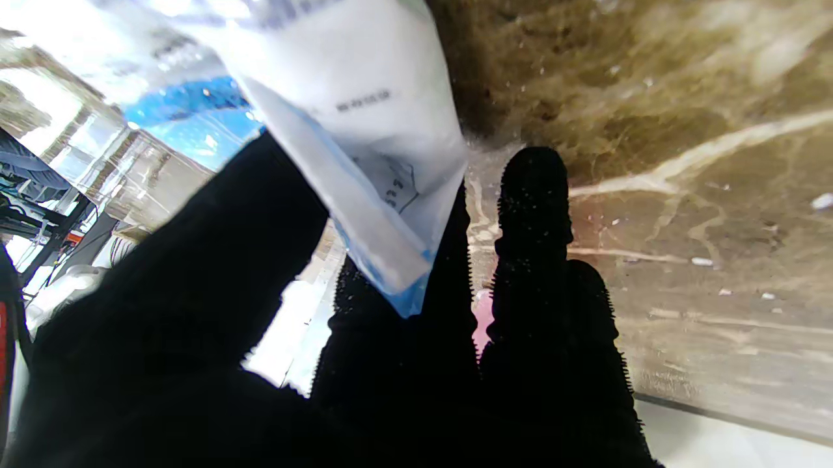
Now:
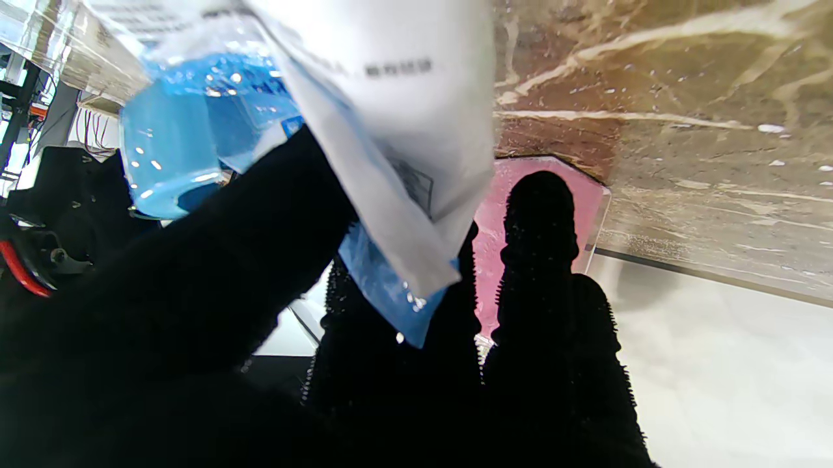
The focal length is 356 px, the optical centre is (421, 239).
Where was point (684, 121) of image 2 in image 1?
[630, 256]
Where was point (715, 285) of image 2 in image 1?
[739, 429]
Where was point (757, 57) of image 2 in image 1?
[662, 207]
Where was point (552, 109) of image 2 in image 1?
hidden
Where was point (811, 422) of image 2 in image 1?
out of view
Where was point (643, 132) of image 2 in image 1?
[602, 264]
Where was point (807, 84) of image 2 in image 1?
[710, 226]
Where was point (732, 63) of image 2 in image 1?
[646, 211]
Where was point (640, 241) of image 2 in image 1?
[644, 376]
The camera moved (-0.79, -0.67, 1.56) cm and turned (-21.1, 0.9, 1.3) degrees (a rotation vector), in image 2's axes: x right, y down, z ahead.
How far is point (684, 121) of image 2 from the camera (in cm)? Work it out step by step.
In image 1: (630, 256)
Lens distortion: small
Corrected for the turn = (630, 256) rotated by (21.1, -0.9, -1.3) degrees = (632, 116)
Disparity in x = 632 - 684 = -52 px
Pixels from centre = 632 - 421 = 211 px
Depth = (focal length * move right - pixels from centre * move ahead) / disparity = (356 * (-0.79) - 211 * 1.56) / (-52) = (-281.24 - 329.16) / (-52) = -610.4 / (-52) = 11.7 cm
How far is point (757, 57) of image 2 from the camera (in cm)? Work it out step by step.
In image 1: (662, 207)
Lens distortion: small
Corrected for the turn = (662, 207) rotated by (21.1, -0.9, -1.3) degrees = (678, 58)
Disparity in x = 678 - 757 = -79 px
Pixels from centre = 678 - 421 = 257 px
Depth = (focal length * move right - pixels from centre * move ahead) / disparity = (356 * (-0.79) - 257 * 1.56) / (-79) = (-281.24 - 400.92) / (-79) = -682.16 / (-79) = 8.6 cm
